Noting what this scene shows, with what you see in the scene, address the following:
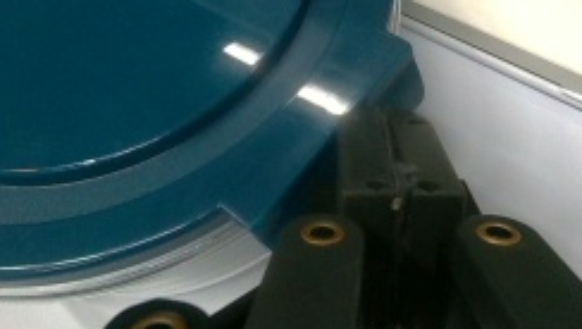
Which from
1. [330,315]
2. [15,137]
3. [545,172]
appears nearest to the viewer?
[330,315]

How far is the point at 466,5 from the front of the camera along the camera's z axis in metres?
0.175

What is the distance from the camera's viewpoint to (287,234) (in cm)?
7.2

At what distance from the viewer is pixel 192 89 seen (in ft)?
0.326

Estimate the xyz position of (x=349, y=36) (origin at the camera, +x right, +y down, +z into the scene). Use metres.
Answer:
(0.012, -0.025, 0.099)

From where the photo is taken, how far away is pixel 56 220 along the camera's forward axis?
93mm

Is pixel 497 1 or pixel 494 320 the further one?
pixel 497 1

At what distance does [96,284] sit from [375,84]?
0.060 m

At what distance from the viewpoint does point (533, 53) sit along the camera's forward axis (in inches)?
6.31

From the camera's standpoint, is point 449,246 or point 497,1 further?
point 497,1

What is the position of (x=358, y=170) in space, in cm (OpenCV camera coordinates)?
(1.0, 0.1, 7.7)

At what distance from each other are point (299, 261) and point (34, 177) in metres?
0.057

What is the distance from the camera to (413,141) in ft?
0.280

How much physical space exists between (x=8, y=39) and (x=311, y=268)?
0.323ft

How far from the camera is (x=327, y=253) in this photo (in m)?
0.067

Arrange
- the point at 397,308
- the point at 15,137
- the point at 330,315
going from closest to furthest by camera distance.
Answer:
1. the point at 330,315
2. the point at 397,308
3. the point at 15,137

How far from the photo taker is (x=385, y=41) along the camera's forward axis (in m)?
0.096

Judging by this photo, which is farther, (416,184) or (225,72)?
(225,72)

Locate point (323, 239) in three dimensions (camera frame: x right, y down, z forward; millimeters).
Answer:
(5, 10, 72)

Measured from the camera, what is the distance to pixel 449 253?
2.92 inches

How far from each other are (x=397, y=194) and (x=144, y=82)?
0.056m

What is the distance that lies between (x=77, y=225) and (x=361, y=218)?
4.9 centimetres

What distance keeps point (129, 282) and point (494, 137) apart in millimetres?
121
